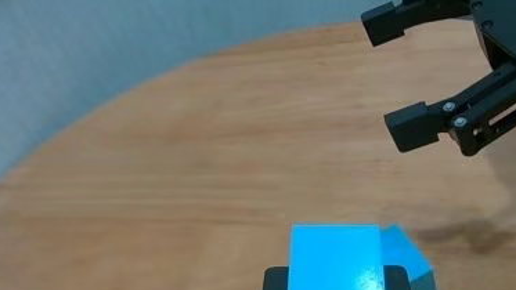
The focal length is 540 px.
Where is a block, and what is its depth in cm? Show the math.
Position in the image: (336, 260)
Edges: (288, 287), (383, 287)
Apparent size = 383 - 288 = 95 px
Actual size ≈ 2.9 cm
Distance from the camera = focal length · actual size / apparent size = 540 · 2.9 / 95 = 16.5 cm
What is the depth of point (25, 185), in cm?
44.6
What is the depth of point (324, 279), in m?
0.168
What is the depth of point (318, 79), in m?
0.442
